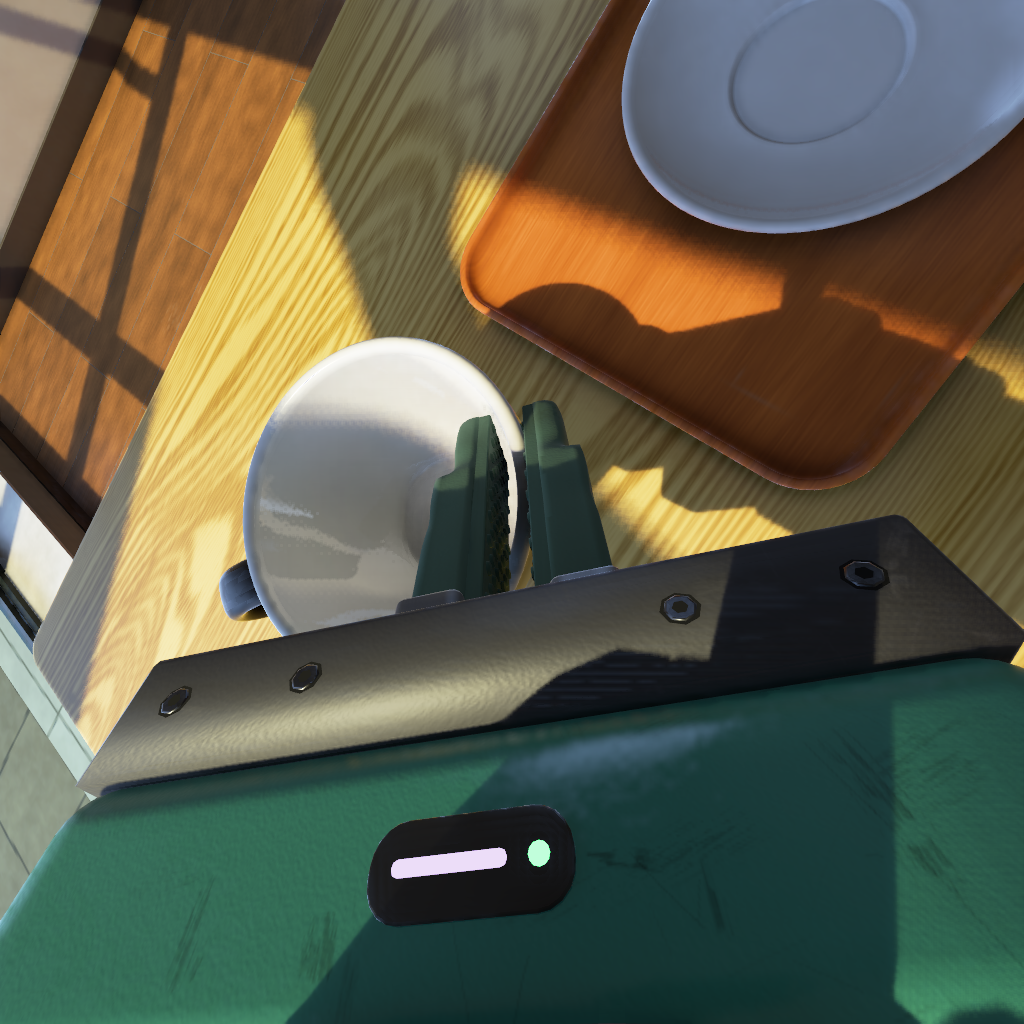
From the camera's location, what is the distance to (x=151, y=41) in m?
1.676

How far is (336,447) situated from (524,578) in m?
0.096

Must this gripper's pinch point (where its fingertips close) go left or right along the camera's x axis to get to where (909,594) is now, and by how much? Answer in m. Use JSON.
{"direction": "right", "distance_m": 0.042}

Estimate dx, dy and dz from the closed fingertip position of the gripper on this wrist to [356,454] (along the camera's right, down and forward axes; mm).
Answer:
(-62, 1, 40)

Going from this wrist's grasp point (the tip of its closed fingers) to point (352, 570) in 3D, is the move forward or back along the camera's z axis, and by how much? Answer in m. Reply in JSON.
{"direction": "forward", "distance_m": 0.038}

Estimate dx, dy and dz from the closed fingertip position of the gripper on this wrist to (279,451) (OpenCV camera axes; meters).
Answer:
(-0.082, 0.002, 0.017)

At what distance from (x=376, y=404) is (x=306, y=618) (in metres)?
0.079

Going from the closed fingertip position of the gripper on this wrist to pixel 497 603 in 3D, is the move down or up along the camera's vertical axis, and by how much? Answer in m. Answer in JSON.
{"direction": "down", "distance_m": 0.036}

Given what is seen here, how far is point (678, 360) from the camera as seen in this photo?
22.6 centimetres

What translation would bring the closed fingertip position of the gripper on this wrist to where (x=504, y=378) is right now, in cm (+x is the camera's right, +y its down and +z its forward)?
(-0.5, -4.9, 11.1)

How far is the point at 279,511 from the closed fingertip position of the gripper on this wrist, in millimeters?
89

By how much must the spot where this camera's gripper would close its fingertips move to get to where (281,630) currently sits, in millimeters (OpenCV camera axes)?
(-74, 61, 3)

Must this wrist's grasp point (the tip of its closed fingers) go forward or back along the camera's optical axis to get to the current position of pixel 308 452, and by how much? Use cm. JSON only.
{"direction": "forward", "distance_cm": 2.6}

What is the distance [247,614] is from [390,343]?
0.115 meters

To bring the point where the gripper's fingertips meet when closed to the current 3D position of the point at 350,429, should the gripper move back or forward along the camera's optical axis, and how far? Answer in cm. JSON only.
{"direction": "forward", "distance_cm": 3.2}

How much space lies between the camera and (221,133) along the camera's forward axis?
150.7cm

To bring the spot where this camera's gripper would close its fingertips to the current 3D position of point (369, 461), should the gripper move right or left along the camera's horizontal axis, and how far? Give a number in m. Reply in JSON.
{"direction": "left", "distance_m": 0.058}

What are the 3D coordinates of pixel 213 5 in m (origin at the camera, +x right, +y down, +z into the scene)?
(-0.964, -1.636, 1.565)

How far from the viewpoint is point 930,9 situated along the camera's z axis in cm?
19.2

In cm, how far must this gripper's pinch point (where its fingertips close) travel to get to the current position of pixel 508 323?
12.2
